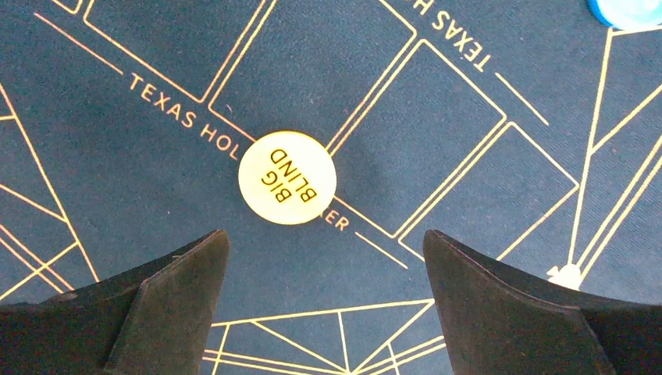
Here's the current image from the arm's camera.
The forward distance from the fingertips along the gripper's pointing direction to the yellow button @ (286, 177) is 0.036 metres.
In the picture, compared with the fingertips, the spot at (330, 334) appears lower.
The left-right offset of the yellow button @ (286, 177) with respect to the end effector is 0.022 metres to the left.
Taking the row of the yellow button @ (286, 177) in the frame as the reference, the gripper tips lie below it.
